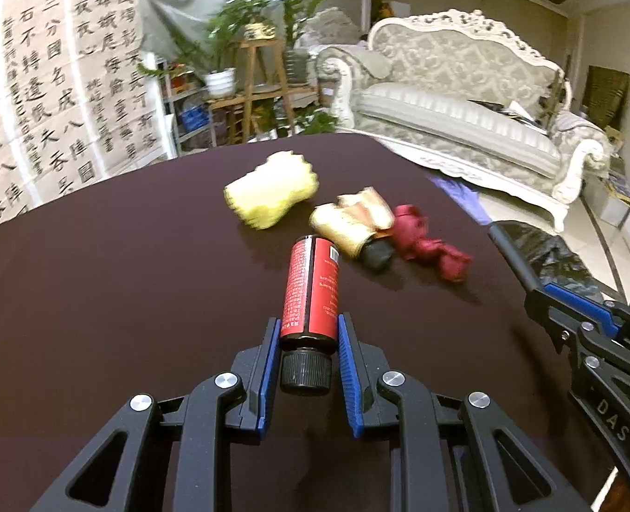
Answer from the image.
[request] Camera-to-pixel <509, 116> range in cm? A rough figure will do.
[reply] 128 cm.
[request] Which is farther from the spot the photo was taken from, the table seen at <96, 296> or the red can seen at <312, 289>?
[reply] The table lies farther out.
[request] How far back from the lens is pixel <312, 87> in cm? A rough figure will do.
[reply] About 134 cm.
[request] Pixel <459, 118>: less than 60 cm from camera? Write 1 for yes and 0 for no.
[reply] 0
